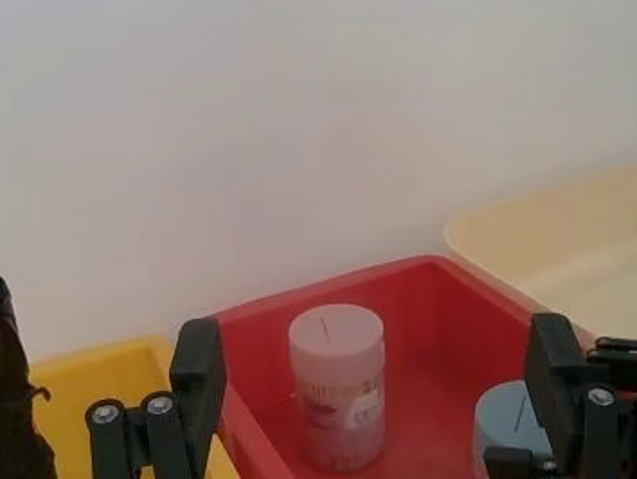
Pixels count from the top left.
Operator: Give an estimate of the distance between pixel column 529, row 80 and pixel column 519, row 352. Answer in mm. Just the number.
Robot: 267
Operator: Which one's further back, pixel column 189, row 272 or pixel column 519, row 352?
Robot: pixel column 189, row 272
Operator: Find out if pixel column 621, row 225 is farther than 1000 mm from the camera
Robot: no
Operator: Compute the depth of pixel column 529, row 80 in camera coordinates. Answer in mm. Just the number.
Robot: 564
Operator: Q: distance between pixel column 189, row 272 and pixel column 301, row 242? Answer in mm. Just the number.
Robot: 85
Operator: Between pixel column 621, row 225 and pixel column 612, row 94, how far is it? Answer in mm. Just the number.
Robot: 115
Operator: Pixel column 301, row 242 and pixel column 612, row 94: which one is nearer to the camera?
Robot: pixel column 301, row 242
